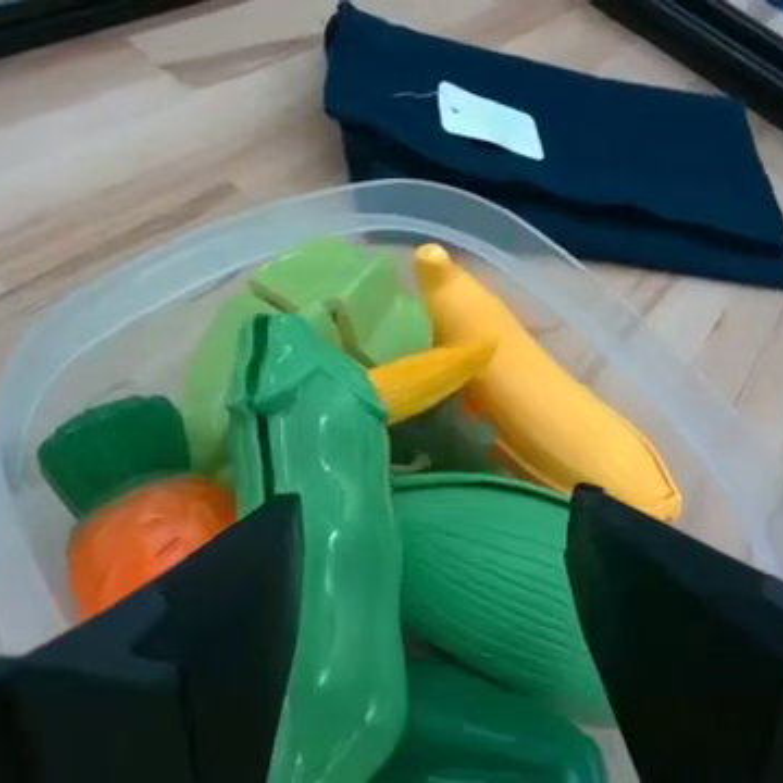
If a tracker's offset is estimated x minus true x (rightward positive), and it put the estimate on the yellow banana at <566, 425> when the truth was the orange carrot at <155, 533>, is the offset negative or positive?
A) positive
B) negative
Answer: A)
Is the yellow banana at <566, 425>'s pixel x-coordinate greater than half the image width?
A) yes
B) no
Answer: A)
